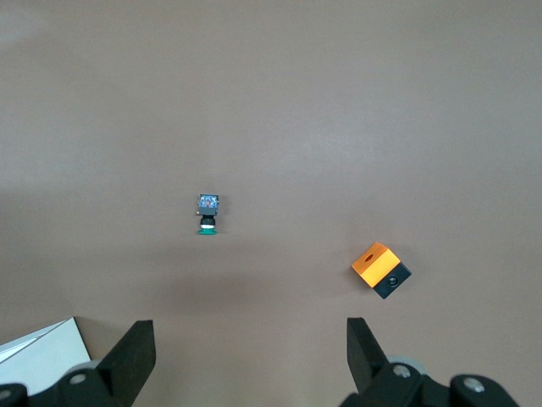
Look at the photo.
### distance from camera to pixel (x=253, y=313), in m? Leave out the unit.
0.680

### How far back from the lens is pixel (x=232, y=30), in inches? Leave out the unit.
25.2

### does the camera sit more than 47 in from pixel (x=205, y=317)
No.

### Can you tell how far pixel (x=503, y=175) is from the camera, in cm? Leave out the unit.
65.1

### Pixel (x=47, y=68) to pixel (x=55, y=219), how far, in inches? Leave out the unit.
11.9

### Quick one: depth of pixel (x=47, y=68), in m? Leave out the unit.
0.649

